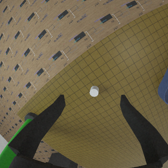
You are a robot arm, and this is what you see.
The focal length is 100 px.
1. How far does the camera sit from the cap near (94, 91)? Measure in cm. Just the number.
21.8
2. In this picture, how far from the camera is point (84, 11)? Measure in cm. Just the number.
75.1
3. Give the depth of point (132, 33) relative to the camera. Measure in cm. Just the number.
17.1
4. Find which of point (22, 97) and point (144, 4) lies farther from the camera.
point (22, 97)
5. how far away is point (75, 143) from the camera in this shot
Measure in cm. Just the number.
33.9
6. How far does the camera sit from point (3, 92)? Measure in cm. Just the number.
140.5
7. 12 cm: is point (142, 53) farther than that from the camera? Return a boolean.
True
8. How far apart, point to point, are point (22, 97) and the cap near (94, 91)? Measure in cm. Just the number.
146.3
